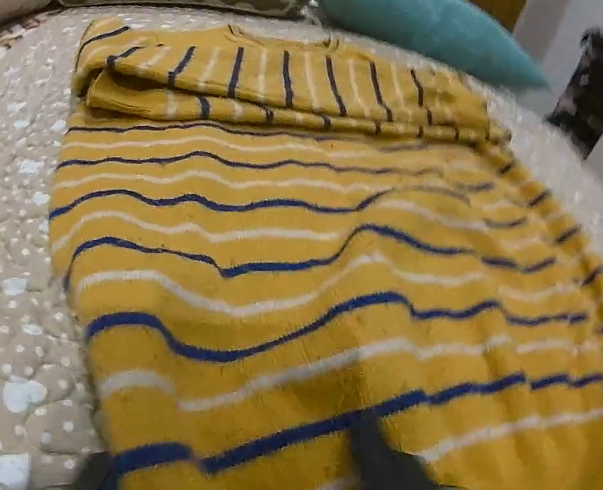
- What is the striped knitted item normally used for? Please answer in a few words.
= Wearing as clothing.
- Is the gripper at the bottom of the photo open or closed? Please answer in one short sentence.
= The gripper appears to be open, with its dark, blurred tips apart.
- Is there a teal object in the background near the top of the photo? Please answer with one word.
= Yes
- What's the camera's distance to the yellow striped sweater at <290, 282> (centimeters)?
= 14.6
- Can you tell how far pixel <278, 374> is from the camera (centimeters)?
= 11.5
